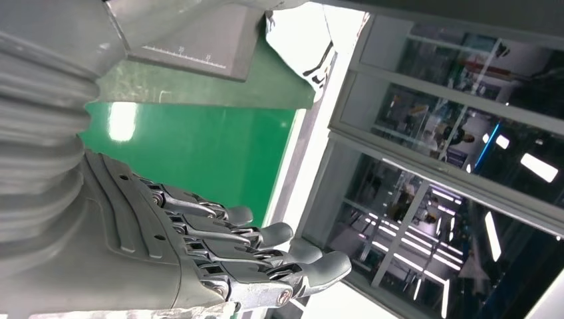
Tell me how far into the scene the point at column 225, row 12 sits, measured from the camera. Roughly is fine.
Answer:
~41 cm
